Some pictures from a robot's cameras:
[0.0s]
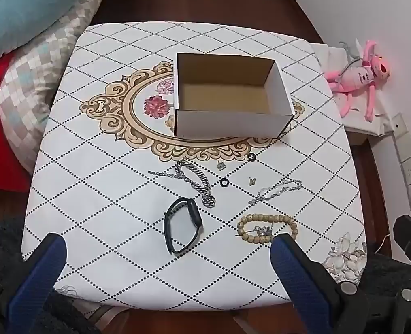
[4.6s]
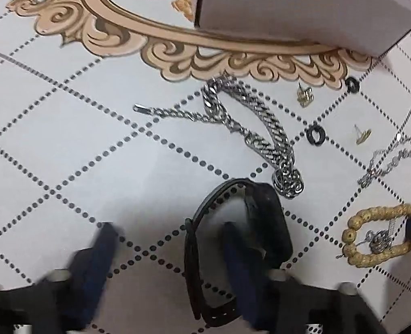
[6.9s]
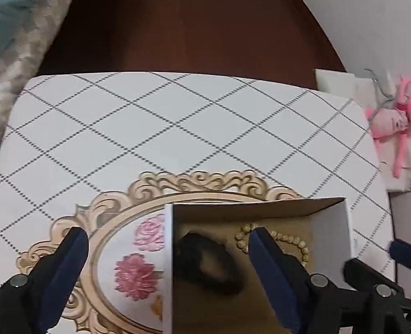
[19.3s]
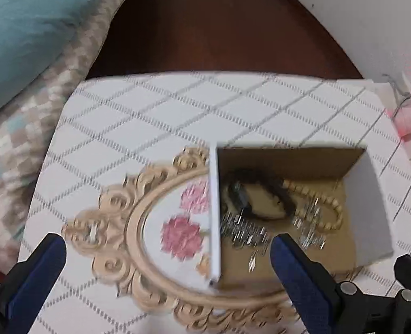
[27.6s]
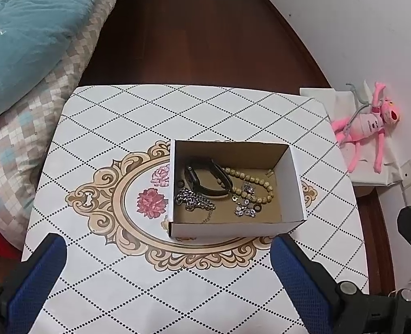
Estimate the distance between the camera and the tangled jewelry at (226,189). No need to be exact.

36 cm or so.

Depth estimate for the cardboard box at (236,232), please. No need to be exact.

Around 32 cm.

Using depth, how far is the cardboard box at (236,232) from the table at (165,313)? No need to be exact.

Approximately 14 cm.

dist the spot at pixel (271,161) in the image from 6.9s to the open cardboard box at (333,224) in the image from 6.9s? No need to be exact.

That's roughly 11 cm.

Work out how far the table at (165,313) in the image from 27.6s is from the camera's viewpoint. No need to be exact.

28 cm.

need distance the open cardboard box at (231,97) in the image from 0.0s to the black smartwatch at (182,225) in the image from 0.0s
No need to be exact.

Roughly 24 cm.

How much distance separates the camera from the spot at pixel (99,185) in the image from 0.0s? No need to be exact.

About 34 cm from the camera.

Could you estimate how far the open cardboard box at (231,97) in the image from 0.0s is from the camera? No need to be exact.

Estimated at 43 cm.

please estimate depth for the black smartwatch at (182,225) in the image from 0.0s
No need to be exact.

Maybe 33 cm.

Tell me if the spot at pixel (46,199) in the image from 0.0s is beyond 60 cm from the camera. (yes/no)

No.

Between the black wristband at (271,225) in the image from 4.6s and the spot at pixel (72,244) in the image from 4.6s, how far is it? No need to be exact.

I get 10 cm.

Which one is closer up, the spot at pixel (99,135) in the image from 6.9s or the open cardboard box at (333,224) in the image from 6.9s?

The open cardboard box at (333,224) in the image from 6.9s is nearer.

